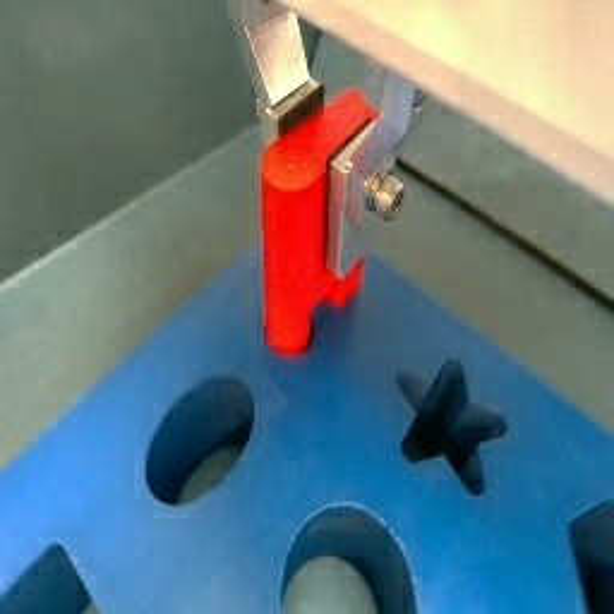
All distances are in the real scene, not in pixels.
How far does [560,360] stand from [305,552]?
18.4 centimetres

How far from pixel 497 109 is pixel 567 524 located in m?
0.124

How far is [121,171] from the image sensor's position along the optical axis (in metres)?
0.271

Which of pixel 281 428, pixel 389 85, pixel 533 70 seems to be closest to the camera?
pixel 533 70

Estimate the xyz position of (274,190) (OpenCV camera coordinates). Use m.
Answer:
(-0.008, -0.027, 0.115)

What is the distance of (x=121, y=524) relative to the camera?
12.5 centimetres

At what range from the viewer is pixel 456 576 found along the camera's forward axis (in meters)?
0.122

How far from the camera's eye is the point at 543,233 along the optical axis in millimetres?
267

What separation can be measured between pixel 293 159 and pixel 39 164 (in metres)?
0.201

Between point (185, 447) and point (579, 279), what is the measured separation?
0.881ft

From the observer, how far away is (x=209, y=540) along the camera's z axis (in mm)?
124

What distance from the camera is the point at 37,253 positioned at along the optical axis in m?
0.246

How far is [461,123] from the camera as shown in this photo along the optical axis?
0.292 meters

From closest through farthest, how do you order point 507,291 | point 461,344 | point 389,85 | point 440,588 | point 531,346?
point 389,85 < point 440,588 < point 461,344 < point 531,346 < point 507,291

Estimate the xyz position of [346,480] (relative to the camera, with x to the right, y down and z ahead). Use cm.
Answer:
(1.7, 4.8, 13.7)

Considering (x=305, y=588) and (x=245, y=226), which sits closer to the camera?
(x=305, y=588)

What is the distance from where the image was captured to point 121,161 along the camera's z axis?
269 mm

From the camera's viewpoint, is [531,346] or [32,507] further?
[531,346]

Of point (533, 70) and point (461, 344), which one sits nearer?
point (533, 70)

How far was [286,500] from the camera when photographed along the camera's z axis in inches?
5.20

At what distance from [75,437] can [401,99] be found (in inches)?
5.55

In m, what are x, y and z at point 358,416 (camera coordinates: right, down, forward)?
(0.023, 0.033, 0.150)

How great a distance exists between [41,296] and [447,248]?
27.7 centimetres
